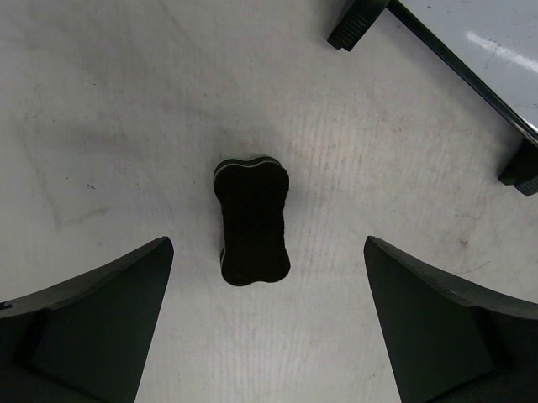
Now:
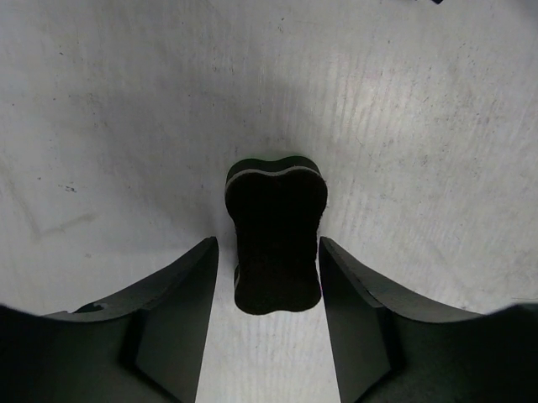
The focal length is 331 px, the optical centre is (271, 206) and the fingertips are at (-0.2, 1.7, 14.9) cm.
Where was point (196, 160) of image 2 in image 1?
[190, 162]
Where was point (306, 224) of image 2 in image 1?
[275, 206]
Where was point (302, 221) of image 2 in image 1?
[272, 204]
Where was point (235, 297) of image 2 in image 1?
[222, 270]
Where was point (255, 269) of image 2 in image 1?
[237, 244]
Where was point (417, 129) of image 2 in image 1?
[351, 136]
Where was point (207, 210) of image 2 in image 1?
[197, 201]
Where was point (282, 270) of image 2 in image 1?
[258, 244]
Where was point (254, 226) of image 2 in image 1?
[235, 206]
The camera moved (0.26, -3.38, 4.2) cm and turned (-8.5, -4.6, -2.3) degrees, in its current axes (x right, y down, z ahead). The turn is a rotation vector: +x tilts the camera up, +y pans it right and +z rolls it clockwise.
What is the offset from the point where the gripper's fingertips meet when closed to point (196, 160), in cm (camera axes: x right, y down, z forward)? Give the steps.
In image 1: (190, 162)
Lens distortion: small
Without the rotation = (190, 162) rotated by (8.5, 4.6, 2.3) degrees = (218, 109)
Shift in y = 109 − 160 = -51 px
Pixels from centre = 109 − 206 = -97 px
Depth = (focal length × move down − pixels from centre × move ahead) ÷ shift = (331 × (-3.38) − (-97) × 4.2) ÷ (-51) = (-1118.78 − (-407.4)) ÷ (-51) = -711.38 ÷ (-51) = 13.9 cm
Right of the camera = (x − centre x) × depth ÷ focal length = (196 − 271) × 13.9 ÷ 331 = -3.1 cm
Down from the camera = (y − centre y) × depth ÷ focal length = (160 − 206) × 13.9 ÷ 331 = -1.9 cm
Offset = (right, down, depth) − fingertips = (-3.1, -1.9, 13.9) − (-0.2, 1.7, 14.9) = (-2.9, -3.6, -1.0) cm
Between the fingers? no
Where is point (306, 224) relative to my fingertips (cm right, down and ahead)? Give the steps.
In image 1: (275, 206)
Lens distortion: small
Without the rotation = (275, 206) rotated by (8.5, 4.6, 2.3) degrees = (303, 157)
Shift in y = 157 − 224 = -67 px
Pixels from centre = 157 − 206 = -49 px
Depth = (focal length × move down − pixels from centre × move ahead) ÷ shift = (331 × (-3.38) − (-49) × 4.2) ÷ (-67) = (-1118.78 − (-205.8)) ÷ (-67) = -912.98 ÷ (-67) = 13.6 cm
Right of the camera = (x − centre x) × depth ÷ focal length = (306 − 271) × 13.6 ÷ 331 = 1.4 cm
Down from the camera = (y − centre y) × depth ÷ focal length = (224 − 206) × 13.6 ÷ 331 = 0.7 cm
Offset = (right, down, depth) − fingertips = (1.4, 0.7, 13.6) − (-0.2, 1.7, 14.9) = (1.6, -1.0, -1.3) cm
Between the fingers? maybe
